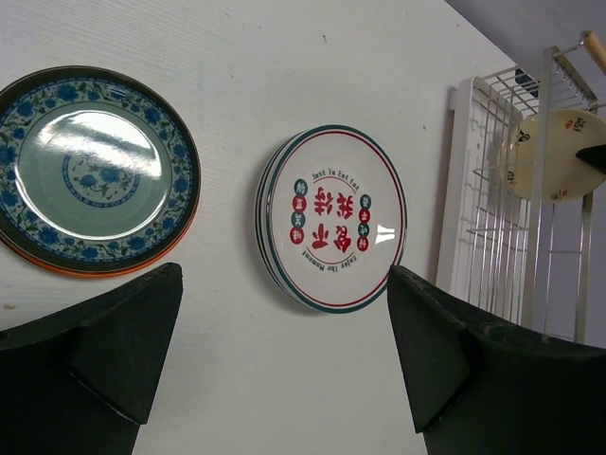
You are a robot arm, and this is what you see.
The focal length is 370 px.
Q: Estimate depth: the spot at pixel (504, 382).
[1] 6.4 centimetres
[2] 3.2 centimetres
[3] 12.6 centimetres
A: 1
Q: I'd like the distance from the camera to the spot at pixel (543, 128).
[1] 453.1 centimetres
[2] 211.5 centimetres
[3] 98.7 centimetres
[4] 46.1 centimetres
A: 4
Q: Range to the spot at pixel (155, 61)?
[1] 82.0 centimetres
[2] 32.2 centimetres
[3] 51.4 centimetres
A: 2
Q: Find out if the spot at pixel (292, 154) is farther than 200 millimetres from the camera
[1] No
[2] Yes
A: 2
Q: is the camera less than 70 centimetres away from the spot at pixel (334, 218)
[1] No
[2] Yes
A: 2
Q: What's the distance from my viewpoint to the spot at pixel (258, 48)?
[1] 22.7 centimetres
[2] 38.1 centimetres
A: 2
